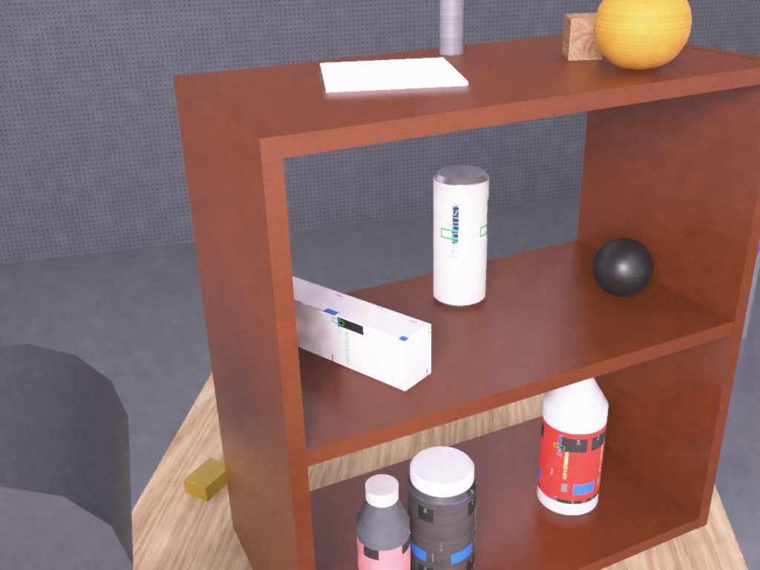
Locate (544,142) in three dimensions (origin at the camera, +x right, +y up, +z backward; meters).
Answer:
(0.788, 0.685, -3.895)

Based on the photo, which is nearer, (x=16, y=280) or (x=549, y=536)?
(x=549, y=536)

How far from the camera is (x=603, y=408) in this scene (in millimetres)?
842

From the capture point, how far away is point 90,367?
419mm

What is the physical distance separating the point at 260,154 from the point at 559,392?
471mm

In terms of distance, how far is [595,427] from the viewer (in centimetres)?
84.0

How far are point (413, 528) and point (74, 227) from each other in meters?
3.099

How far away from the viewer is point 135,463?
222.0 centimetres

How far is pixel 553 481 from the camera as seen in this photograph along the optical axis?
876 millimetres

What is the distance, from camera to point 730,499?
6.647 ft

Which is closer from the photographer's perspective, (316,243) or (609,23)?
(609,23)

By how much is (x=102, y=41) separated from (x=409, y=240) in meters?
1.508

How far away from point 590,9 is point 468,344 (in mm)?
3326

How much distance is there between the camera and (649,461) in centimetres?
92.9

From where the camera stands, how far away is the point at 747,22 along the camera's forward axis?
3897 millimetres

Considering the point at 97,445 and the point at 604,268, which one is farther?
the point at 604,268

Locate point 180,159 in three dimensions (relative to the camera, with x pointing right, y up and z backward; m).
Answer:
(-0.861, 0.540, -3.510)
